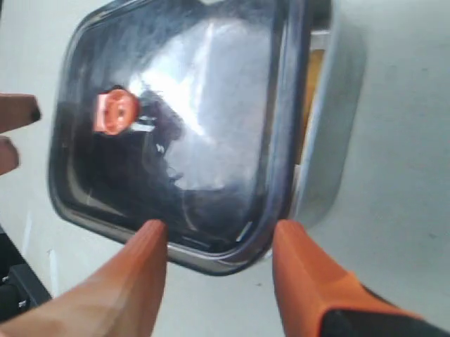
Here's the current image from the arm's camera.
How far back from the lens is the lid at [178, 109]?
0.181 meters

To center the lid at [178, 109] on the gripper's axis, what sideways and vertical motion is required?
left 0.022 meters, then up 0.031 meters

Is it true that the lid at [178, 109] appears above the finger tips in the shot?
yes

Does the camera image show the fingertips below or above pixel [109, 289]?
above

